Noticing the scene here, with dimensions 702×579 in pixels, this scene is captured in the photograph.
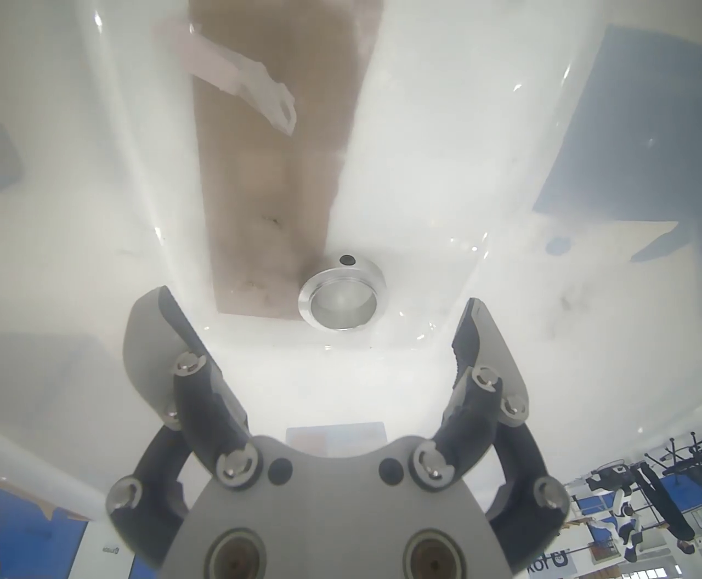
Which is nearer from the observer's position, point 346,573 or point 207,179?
point 346,573

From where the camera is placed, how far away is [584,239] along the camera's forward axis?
141mm

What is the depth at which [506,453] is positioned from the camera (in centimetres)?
7.4

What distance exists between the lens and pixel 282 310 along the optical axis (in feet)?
0.545

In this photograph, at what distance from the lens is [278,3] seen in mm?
78

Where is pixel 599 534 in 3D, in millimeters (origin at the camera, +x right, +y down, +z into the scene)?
(2976, 2827, 2566)

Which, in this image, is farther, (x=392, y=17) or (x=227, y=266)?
(x=227, y=266)

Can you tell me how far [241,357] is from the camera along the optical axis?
195 millimetres

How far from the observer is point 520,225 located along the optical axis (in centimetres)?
13.3

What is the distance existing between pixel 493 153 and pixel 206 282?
15.8cm

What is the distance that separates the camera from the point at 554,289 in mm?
164

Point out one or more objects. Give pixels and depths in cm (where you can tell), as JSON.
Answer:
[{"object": "pale plastic clip", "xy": [256, 94], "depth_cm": 9.4}, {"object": "metal collar", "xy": [340, 299], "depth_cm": 16.1}, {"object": "brown cardboard strip", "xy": [262, 181], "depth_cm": 11.5}, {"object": "clear plastic tray", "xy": [465, 163]}]

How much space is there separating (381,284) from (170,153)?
112 mm

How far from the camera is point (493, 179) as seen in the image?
0.388ft

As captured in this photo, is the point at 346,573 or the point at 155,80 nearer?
the point at 346,573

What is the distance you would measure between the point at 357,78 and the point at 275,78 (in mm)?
30

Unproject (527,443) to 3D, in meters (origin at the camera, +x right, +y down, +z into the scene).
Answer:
(0.055, 0.045, 0.074)
